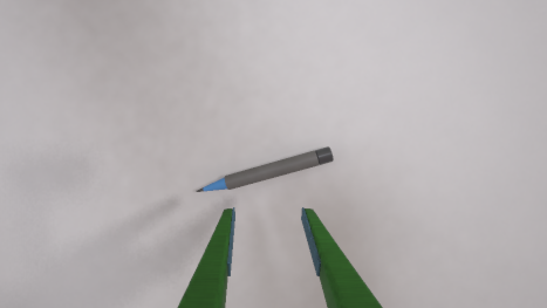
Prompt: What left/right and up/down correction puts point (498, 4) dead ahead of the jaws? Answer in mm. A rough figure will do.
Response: Shift it 166 mm to the right and 117 mm up.

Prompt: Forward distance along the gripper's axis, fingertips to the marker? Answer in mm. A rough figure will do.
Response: 68 mm or so.

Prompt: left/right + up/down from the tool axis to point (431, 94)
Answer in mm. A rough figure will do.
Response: Shift 129 mm to the right and 54 mm up.

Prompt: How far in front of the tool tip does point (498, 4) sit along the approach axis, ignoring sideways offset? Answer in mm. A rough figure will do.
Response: 90 mm in the pointing direction.

